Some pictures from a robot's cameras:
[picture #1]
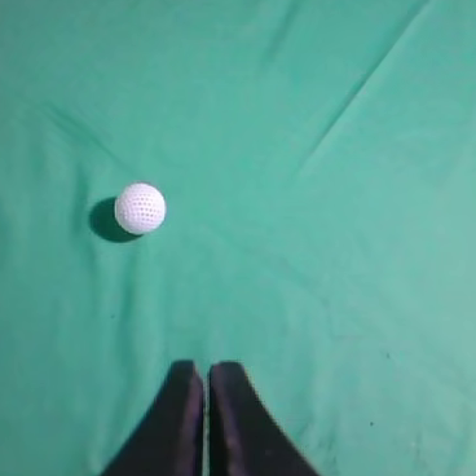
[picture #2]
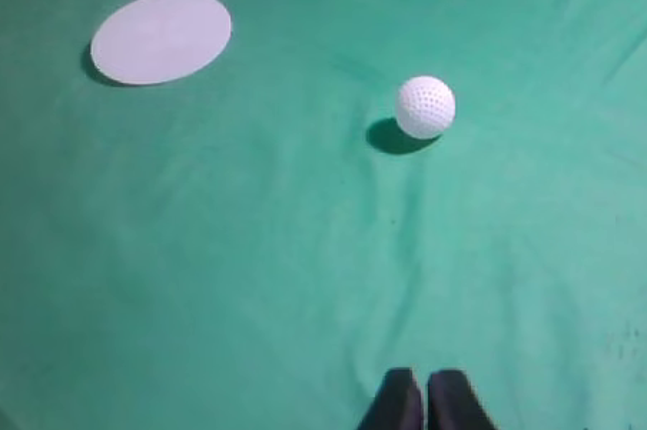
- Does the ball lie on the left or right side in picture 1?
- left
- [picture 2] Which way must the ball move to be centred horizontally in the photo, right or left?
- left
